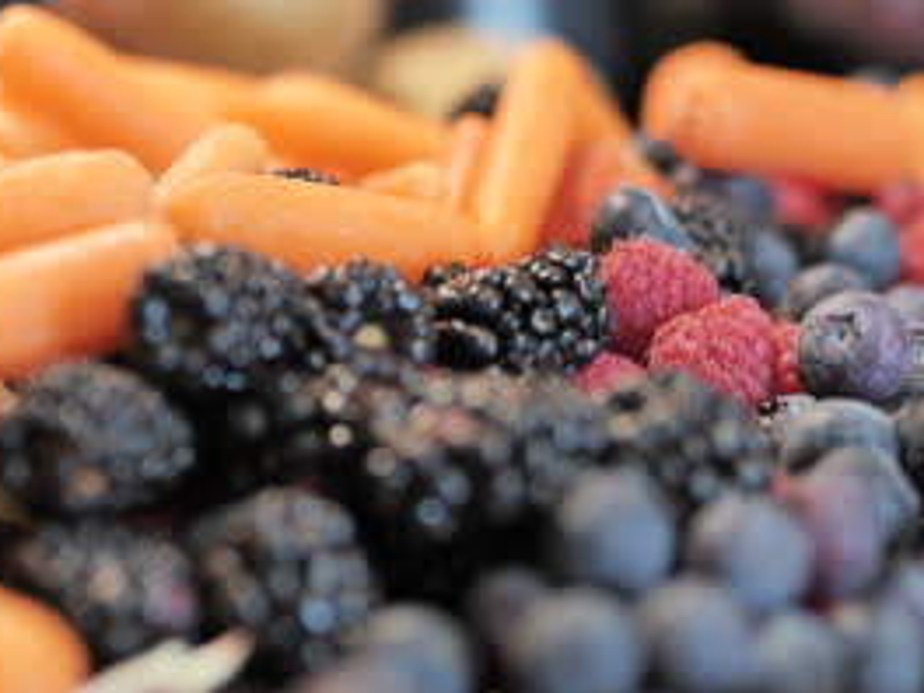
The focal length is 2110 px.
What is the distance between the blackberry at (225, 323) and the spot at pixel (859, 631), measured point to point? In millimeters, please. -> 79 mm
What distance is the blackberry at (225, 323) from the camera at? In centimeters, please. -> 24.0 cm
